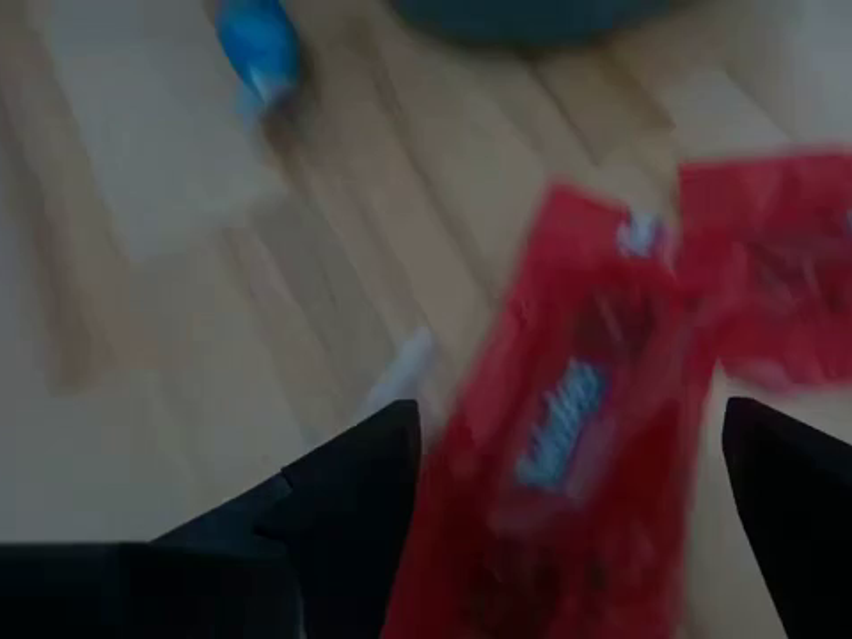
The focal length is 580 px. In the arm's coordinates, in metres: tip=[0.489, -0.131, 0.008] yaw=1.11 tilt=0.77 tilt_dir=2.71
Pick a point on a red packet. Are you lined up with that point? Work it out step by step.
Red packet: at (544, 560)
Going straight down, the gripper lands at: (556, 427)
Offset right in the image ≈ -0.002 m
Offset up in the image ≈ -0.025 m
Image right, in the arm's axes = (cos(yaw), sin(yaw)) = (cos(1.11), sin(1.11)) = (0.445, 0.896)
Image up, in the arm's axes = (-sin(yaw), cos(yaw)) = (-0.896, 0.445)
Move = offset right · image right + offset up · image up = -0.002 · (0.445, 0.896) + (-0.025) · (-0.896, 0.445) = (0.022, -0.013) m
New position = tip + move = (0.489, -0.131) + (0.022, -0.013) = (0.511, -0.144) m
Distance to move = √(0.022² + (-0.013)²) = 0.026 m
Lined up (within 0.02 m)? 0.026 ≥ 0.02, so no
